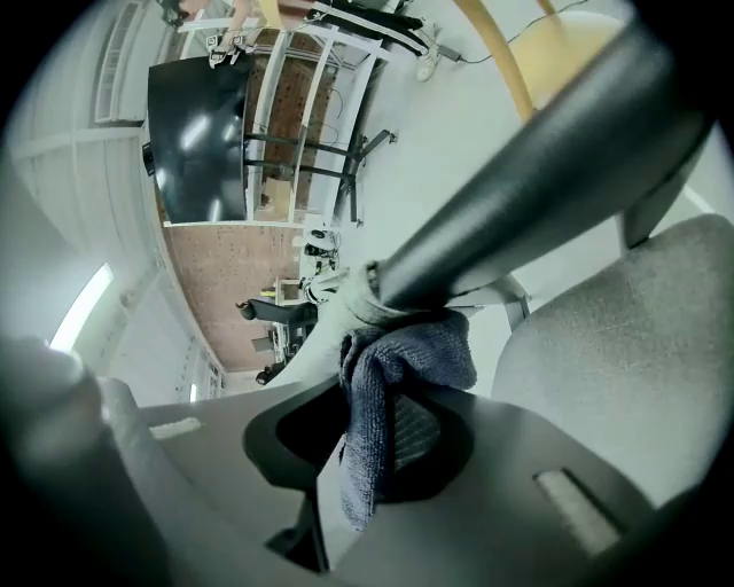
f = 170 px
Depth of the surface at 266,349 from the viewer?
=> 3.11 m
If I'm looking through this camera, how far away is the surface at 226,346?
=> 3.19 m
Compute the depth of the surface at 242,376 in camera coordinates.
=> 3.77 m
How far off is the surface at 354,162 from the surface at 299,186?
=> 0.84 m
